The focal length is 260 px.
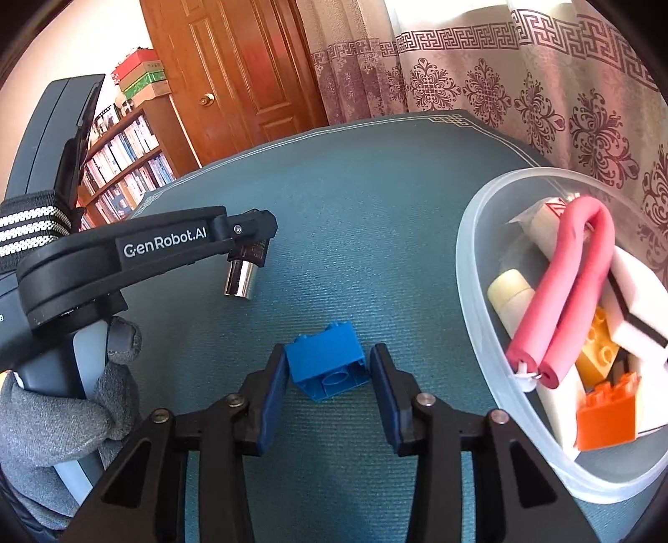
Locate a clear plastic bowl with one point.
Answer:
[472,267]

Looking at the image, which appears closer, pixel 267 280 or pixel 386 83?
pixel 267 280

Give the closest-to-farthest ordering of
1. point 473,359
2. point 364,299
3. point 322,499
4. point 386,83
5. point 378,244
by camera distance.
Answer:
point 322,499
point 473,359
point 364,299
point 378,244
point 386,83

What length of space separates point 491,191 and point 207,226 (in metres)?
0.158

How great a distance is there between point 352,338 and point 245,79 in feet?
4.451

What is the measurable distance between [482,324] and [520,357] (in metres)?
0.021

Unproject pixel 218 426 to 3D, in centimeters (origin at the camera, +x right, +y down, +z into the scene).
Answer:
(-3.3, 4.1, 6.2)

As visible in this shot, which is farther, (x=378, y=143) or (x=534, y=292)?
(x=378, y=143)

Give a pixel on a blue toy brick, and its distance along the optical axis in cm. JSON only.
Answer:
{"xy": [328, 364], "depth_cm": 10.5}

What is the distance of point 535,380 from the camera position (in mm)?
71

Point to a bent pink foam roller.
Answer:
(560, 288)

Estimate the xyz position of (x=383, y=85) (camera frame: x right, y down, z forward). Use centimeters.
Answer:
(14.8, -55.7, 54.4)

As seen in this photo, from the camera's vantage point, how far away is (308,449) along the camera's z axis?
0.345 feet

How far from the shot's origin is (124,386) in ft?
0.258

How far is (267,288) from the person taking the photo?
179 mm

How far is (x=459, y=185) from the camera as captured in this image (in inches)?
8.07

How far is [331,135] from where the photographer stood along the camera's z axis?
1.289 ft

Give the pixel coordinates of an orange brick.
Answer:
(608, 422)

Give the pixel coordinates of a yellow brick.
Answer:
(597, 355)

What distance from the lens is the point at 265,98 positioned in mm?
985

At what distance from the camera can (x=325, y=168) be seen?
0.291 meters

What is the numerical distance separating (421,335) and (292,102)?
1305mm
